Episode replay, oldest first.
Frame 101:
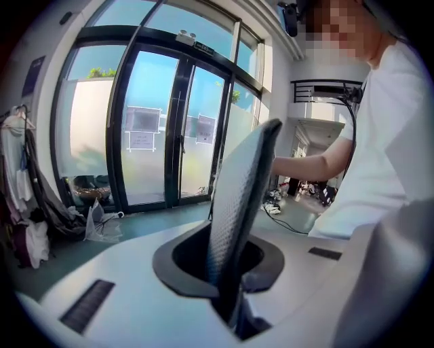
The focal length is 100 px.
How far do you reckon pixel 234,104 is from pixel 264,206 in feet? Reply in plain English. The vector from pixel 234,104 to pixel 264,206 has a length of 6.9 feet.
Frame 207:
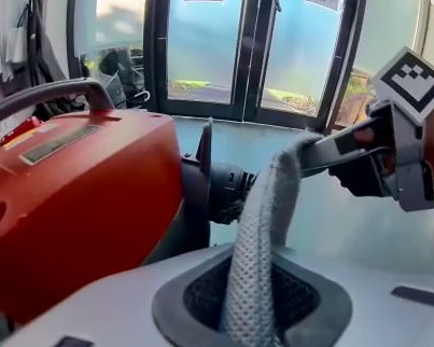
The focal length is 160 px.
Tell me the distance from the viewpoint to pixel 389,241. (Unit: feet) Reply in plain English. The camera depth at pixel 389,241 is 1.4 feet.
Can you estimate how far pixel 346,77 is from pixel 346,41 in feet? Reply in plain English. The distance from pixel 346,41 to pixel 346,77 is 1.0 feet.
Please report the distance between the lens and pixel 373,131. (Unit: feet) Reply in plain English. In camera coordinates, pixel 373,131 has a depth of 0.3 feet.
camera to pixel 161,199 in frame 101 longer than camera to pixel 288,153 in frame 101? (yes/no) No
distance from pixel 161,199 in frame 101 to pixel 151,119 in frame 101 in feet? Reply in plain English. The distance of pixel 161,199 in frame 101 from pixel 151,119 in frame 101 is about 3.9 feet.
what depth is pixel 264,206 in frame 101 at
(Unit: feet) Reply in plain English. Judging by eye, pixel 264,206 in frame 101 is 6.4 feet from the camera.
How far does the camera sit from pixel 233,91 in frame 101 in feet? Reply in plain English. The range from the camera to pixel 233,91 in frame 101 is 5.2 feet.
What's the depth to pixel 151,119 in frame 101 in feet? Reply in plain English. The camera's distance to pixel 151,119 in frame 101 comes out to 3.6 feet.
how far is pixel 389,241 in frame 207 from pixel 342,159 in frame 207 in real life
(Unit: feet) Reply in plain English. The actual distance between pixel 342,159 in frame 207 and pixel 389,241 in frame 207 is close to 2.4 feet.
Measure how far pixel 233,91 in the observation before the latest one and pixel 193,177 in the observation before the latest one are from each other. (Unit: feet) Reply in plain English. Measured in 3D, the distance from pixel 233,91 in the observation before the latest one to pixel 193,177 in the observation before the latest one is 5.6 feet.
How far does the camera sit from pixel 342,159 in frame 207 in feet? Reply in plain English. From the lens, pixel 342,159 in frame 207 is about 0.4 feet away.
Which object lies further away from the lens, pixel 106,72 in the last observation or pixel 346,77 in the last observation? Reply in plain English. In terms of distance to the camera, between pixel 106,72 in the last observation and pixel 346,77 in the last observation the larger belongs to pixel 106,72 in the last observation.
